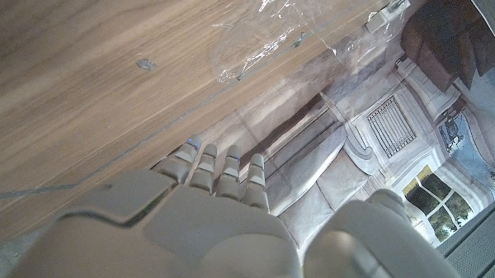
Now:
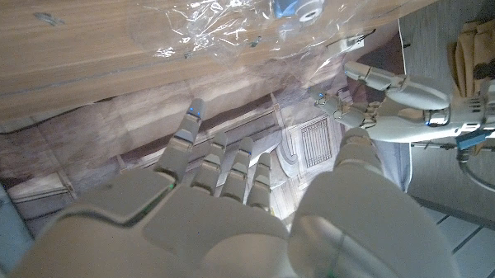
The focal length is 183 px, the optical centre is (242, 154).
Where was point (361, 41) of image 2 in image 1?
[405, 1]
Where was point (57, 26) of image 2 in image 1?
[150, 72]
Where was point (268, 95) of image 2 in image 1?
[317, 95]
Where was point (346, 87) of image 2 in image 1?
[403, 55]
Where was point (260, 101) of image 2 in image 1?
[310, 104]
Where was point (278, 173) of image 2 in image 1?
[354, 174]
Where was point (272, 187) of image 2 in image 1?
[353, 191]
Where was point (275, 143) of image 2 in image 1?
[341, 141]
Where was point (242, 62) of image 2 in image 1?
[282, 74]
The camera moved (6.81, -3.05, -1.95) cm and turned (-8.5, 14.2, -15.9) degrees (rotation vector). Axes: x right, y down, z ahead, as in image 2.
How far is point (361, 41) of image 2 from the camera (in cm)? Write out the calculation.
Same point in image 1: (405, 1)
Lens distortion: small, but non-square pixels can throw off triangulation
Depth by eye ≈ 82.2 cm
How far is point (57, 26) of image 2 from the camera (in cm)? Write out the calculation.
Same point in image 1: (150, 72)
Lens distortion: small, but non-square pixels can throw off triangulation
Depth by eye ≈ 19.3 cm
